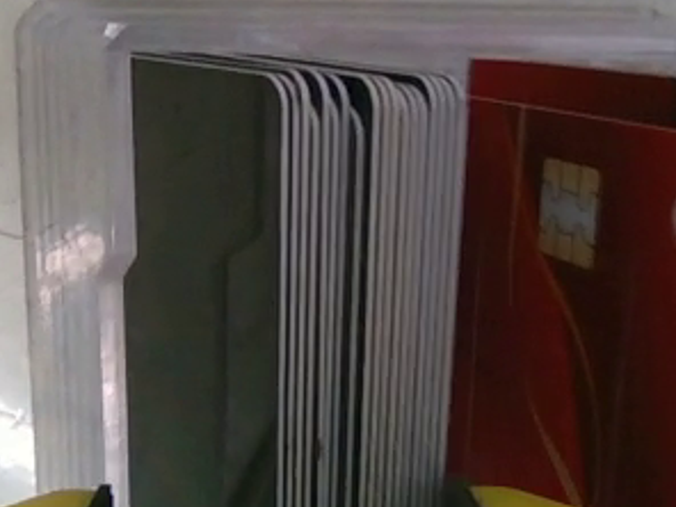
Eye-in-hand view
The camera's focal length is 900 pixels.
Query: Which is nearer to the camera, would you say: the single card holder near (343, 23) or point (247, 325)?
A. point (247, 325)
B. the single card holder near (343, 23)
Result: A
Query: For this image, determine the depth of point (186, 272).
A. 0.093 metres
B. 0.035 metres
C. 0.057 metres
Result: A
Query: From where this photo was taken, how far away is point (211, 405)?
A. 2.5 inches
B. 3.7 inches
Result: B
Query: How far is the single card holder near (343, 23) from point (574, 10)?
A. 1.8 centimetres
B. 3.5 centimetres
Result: B
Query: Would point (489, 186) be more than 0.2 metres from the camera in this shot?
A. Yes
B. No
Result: B
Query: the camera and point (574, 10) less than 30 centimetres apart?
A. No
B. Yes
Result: B
